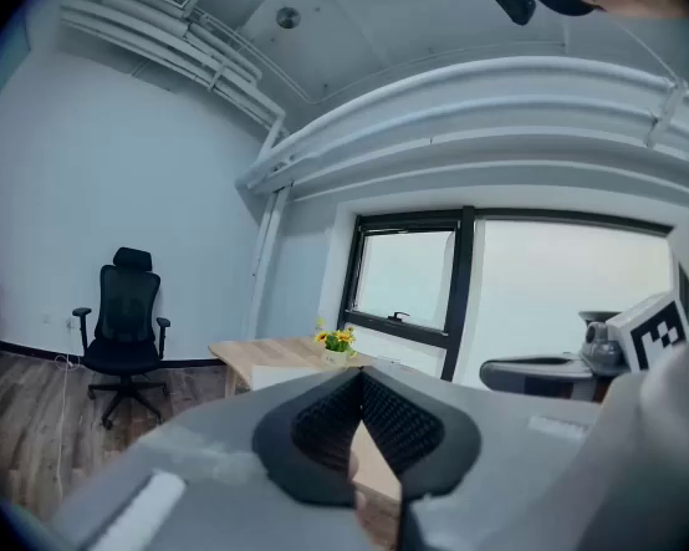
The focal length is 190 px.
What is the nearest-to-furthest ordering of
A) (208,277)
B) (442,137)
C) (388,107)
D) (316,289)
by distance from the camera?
(388,107), (442,137), (316,289), (208,277)

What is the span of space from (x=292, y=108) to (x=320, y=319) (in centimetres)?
236.3

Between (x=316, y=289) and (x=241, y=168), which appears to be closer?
(x=316, y=289)

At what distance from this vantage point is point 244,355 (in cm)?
78.0

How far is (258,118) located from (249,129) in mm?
285

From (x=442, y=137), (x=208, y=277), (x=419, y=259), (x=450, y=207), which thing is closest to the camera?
(x=442, y=137)

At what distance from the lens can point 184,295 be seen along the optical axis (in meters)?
1.491

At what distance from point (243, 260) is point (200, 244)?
1.547 ft

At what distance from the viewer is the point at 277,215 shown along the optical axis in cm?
167.1

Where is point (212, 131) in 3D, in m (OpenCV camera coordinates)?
(-1.388, -1.472, 1.422)

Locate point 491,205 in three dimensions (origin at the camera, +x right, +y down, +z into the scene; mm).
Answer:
(929, -441, 947)

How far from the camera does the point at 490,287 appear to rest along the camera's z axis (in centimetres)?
98.3

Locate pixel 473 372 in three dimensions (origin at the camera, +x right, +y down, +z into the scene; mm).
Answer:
(807, 625, 964)

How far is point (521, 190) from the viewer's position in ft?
2.308

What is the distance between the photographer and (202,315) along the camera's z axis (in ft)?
5.343

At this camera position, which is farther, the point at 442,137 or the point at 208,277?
the point at 208,277

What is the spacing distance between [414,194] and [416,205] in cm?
16.6

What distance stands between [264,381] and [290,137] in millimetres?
1391

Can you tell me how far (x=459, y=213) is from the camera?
109.8 cm

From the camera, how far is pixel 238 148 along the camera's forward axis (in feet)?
5.520

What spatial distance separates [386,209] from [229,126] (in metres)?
1.947

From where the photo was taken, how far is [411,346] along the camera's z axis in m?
1.232

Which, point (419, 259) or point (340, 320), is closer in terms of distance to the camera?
point (419, 259)
